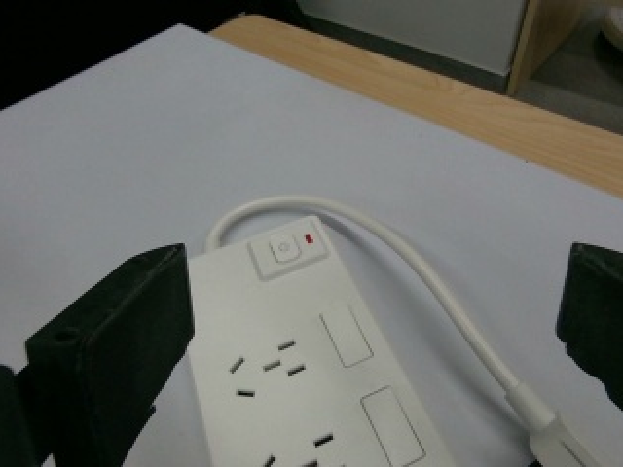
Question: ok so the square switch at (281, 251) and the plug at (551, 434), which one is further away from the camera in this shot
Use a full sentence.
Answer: Of the square switch at (281, 251) and the plug at (551, 434), the more distant from the viewpoint is the square switch.

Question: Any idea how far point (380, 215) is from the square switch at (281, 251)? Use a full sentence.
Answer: Measured point to point, point (380, 215) and the square switch at (281, 251) are 7.8 cm apart.

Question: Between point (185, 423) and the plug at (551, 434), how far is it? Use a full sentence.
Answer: The straight-line distance between the plug at (551, 434) and point (185, 423) is 15.4 cm.

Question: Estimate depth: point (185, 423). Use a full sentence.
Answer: Relative to the camera, point (185, 423) sits at a depth of 19.9 cm.

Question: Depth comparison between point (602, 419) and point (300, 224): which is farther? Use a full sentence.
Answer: Depth comparison of point (602, 419) and point (300, 224): the farther is point (300, 224).

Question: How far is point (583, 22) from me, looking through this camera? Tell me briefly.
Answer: Along the camera's viewing axis, point (583, 22) is 157.7 cm out.

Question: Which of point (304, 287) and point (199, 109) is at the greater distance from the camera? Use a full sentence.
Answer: Of point (304, 287) and point (199, 109), the one farther from the camera is point (199, 109).

